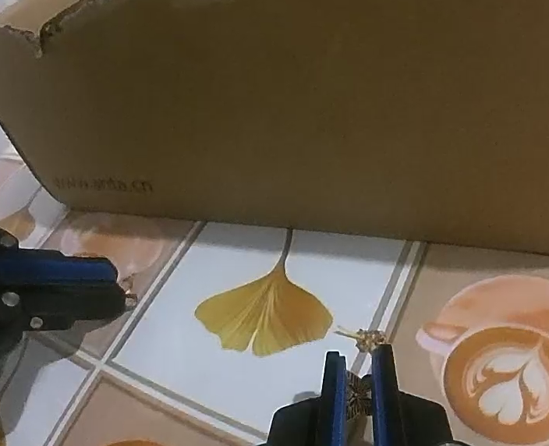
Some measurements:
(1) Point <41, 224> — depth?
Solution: 25.8 cm.
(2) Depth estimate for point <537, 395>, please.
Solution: 11.6 cm.
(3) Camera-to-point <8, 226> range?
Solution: 27.1 cm.
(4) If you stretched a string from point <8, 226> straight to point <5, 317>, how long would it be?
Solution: 15.4 cm.
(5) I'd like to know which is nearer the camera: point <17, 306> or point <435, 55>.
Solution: Point <435, 55>.
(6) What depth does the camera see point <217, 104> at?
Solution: 15.3 cm.
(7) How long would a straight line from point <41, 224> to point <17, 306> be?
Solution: 12.1 cm.
